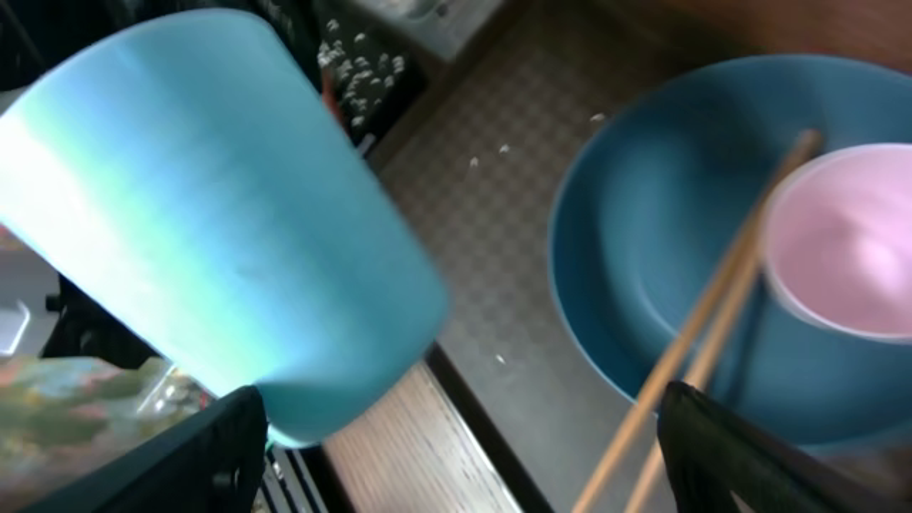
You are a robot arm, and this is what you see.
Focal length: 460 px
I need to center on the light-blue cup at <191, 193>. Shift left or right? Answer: left
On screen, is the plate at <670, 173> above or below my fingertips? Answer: above
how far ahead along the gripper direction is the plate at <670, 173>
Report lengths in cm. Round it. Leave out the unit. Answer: 22
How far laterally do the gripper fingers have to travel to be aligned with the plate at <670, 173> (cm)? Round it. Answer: 14 to the right
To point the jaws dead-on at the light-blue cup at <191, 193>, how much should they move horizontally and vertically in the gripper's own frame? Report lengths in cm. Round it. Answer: 5 to the left, 5 up
